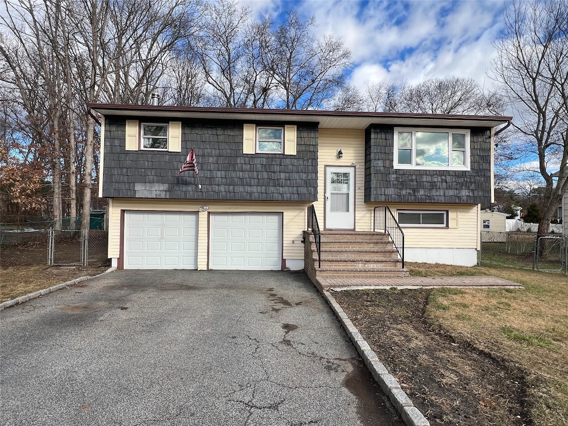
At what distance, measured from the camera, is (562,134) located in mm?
15195

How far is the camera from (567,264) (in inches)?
380

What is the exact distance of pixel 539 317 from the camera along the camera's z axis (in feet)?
16.4

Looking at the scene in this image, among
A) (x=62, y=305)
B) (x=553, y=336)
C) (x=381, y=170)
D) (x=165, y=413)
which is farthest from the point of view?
(x=381, y=170)

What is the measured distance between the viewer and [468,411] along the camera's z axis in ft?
8.36

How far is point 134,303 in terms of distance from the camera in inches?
236

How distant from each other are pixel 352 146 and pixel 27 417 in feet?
32.4

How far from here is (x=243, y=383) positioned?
10.2 ft

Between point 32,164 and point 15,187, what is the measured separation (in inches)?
152

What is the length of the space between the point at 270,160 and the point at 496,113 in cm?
1593

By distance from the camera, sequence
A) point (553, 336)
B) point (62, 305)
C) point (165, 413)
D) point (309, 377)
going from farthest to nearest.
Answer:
point (62, 305), point (553, 336), point (309, 377), point (165, 413)

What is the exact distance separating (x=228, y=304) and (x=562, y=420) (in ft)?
15.9

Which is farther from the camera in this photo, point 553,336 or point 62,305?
point 62,305

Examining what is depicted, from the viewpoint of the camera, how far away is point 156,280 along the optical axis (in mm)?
8078

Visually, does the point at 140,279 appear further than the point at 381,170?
No

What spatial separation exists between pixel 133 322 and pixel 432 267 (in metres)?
8.30

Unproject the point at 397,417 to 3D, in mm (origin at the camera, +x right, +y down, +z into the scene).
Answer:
(951, 1718, 2572)

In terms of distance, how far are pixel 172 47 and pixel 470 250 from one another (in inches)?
811

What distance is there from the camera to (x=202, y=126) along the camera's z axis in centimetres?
955

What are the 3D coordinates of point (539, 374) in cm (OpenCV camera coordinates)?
(259, 163, 310)

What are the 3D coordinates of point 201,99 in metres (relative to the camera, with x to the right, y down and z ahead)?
(-6.64, -9.15, 24.75)

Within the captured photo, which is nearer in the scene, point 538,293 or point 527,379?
point 527,379

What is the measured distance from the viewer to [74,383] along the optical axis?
3.06m
